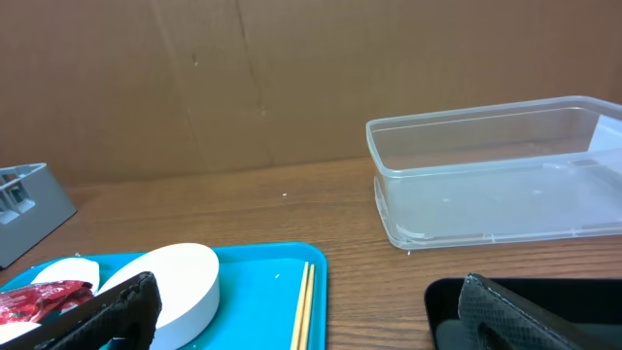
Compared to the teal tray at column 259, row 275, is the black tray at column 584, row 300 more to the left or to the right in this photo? right
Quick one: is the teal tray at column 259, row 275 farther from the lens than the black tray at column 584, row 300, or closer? farther
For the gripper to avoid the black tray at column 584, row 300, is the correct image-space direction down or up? up
